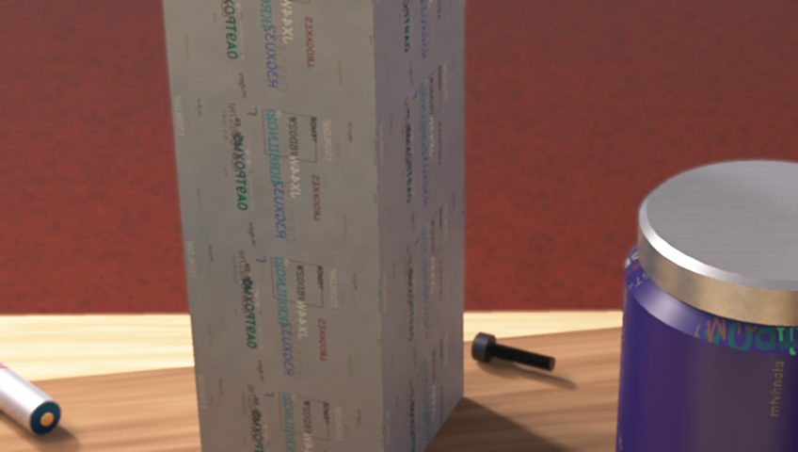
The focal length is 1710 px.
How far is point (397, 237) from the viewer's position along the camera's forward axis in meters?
0.546

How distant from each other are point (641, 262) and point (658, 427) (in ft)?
0.159

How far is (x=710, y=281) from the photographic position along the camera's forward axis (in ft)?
1.534

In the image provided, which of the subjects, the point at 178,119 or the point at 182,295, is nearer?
the point at 178,119

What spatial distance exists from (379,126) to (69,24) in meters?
2.977

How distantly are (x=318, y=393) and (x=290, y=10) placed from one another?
0.135 m

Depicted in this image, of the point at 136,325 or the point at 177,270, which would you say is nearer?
the point at 136,325

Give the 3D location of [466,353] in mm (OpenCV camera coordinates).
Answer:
(26, 50, 665)

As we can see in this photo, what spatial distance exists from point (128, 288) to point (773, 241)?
2044 millimetres

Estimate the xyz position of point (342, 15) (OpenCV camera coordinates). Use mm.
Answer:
(-17, -62, 501)

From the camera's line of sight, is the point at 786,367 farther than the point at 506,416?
No

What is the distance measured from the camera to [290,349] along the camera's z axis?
0.566 meters

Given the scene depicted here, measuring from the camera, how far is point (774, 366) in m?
0.467

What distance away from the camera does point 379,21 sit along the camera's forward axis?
19.77 inches

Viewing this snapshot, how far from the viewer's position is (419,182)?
55.6cm

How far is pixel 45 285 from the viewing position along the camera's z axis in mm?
2472

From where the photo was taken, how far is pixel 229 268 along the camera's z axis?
0.561 m

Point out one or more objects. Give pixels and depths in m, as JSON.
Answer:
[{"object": "bolt", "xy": [492, 348], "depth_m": 0.654}]
